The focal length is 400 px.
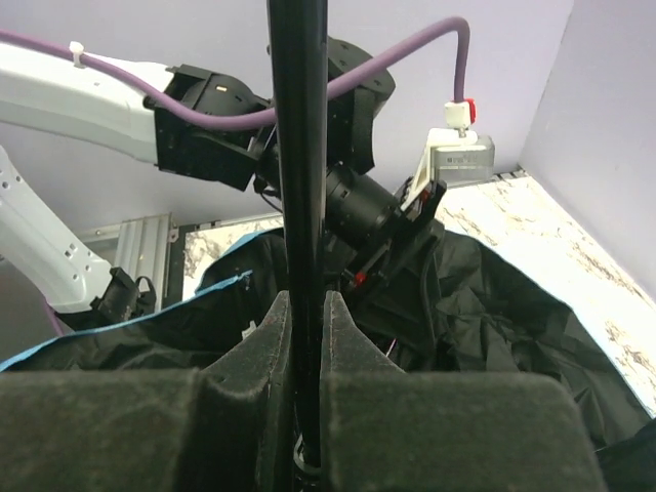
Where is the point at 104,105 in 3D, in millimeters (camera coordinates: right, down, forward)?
(-159, -100, 279)

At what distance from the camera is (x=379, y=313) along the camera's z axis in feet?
1.061

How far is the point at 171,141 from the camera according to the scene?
11.53 inches

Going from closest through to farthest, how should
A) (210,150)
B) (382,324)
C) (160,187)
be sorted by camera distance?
(210,150), (382,324), (160,187)

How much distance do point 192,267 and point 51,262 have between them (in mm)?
291

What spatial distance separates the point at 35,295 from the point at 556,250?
2.890 feet

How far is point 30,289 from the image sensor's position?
66.5 centimetres

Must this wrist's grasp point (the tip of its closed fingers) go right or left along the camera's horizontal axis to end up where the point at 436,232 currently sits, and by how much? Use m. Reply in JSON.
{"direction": "right", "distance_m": 0.081}

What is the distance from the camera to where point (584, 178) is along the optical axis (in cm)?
71.3

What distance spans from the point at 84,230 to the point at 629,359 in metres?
0.937

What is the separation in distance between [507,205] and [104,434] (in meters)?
0.831

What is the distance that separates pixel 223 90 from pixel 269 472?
29.4 centimetres

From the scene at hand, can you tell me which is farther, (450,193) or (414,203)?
(450,193)

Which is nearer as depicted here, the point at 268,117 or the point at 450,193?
the point at 268,117

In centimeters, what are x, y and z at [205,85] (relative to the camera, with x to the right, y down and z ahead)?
(-9.3, -12.1, 29.9)

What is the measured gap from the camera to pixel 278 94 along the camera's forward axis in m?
0.069

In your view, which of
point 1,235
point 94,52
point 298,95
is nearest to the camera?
point 298,95

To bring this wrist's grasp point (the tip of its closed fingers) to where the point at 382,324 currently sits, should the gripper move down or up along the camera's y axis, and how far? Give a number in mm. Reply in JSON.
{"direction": "down", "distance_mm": 42}

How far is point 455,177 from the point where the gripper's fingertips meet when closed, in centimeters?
18.2

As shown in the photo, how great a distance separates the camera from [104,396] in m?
0.033

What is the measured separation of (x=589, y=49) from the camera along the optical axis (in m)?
0.651

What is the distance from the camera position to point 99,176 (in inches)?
27.81

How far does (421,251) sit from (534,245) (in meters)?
0.500

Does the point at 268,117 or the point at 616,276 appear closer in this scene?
the point at 268,117

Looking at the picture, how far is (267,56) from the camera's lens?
61.7 cm

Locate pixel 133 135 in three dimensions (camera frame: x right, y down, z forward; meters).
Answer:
(-0.144, -0.082, 0.292)

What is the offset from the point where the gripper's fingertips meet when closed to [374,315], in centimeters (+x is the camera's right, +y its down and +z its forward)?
(4.1, 3.4, 17.5)
